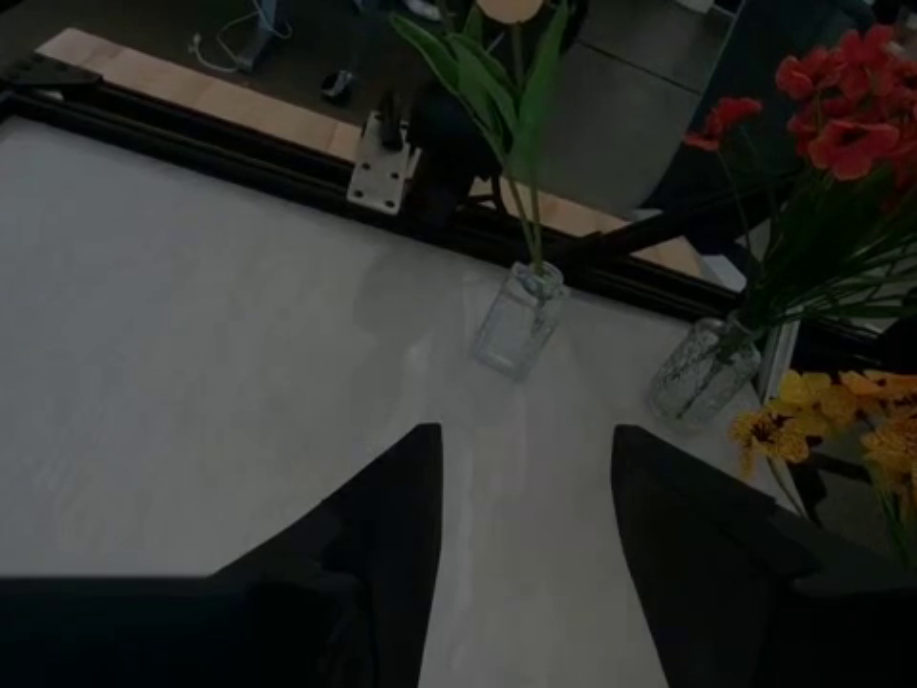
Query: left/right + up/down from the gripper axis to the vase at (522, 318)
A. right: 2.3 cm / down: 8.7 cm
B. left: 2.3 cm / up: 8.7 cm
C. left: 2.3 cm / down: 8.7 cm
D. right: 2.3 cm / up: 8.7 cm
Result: A
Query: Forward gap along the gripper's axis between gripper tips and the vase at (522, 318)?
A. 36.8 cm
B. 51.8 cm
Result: A
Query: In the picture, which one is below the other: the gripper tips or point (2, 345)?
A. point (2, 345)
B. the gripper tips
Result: B
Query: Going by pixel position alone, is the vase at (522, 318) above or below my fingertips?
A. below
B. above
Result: B
